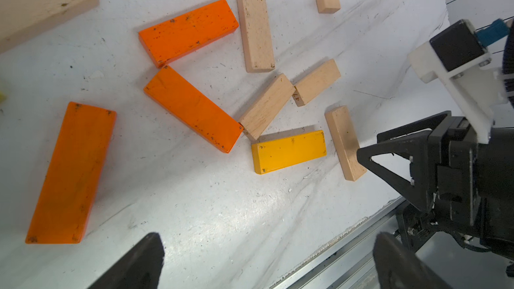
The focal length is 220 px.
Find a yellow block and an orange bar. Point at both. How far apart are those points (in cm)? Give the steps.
Yellow block: pixel (279, 153), depth ~ 23.3 cm
Orange bar: pixel (170, 89), depth ~ 18.8 cm
Offset in the image plane ~ 11.3 cm
Depth offset = 23.3 - 18.8 = 4.5 cm
Straight-line distance = sqrt(offset in the image plane**2 + depth offset**2) = sqrt(11.3**2 + 4.5**2) = 12.2 cm
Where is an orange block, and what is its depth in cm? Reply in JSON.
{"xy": [69, 187], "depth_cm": 15.2}
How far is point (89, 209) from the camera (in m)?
0.157
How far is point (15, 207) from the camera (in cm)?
14.8
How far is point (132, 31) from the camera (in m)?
0.190
